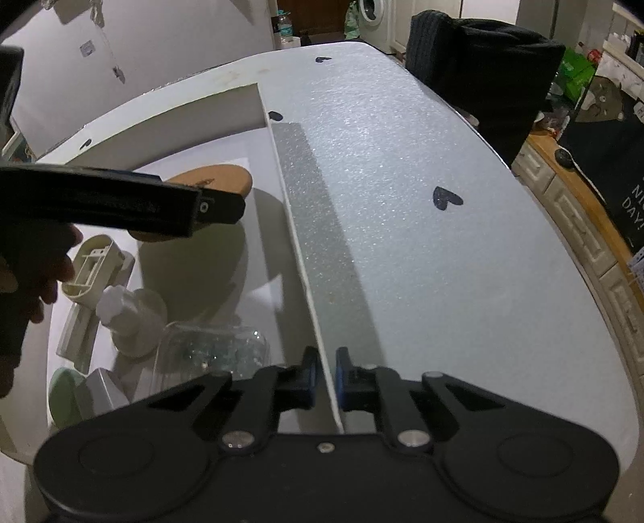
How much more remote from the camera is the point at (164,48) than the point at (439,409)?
0.624m
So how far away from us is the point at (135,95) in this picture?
0.798m
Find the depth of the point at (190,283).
0.201m
